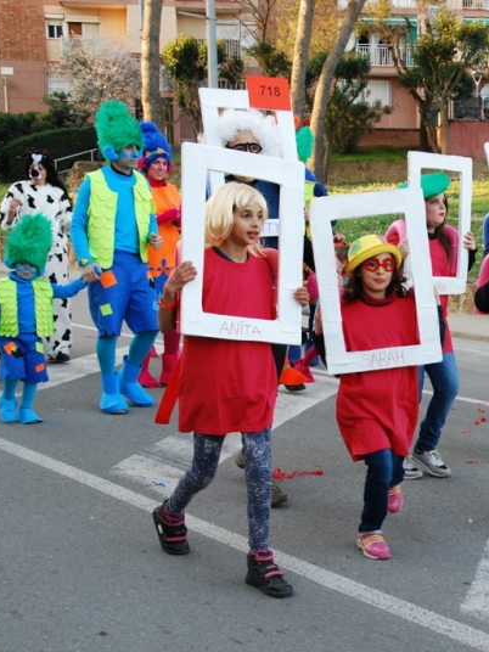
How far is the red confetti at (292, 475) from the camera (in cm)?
621.5
